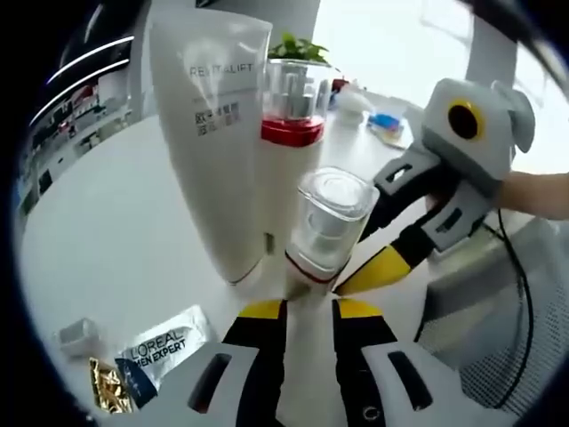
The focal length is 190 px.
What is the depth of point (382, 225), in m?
0.135
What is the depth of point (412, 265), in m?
0.095
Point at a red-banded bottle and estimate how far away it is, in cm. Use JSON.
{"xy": [289, 142], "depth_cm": 9.4}
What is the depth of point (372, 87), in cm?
162.3
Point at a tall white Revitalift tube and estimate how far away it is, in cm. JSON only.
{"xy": [213, 151], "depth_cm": 6.3}
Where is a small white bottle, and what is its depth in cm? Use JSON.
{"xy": [327, 224], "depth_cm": 7.8}
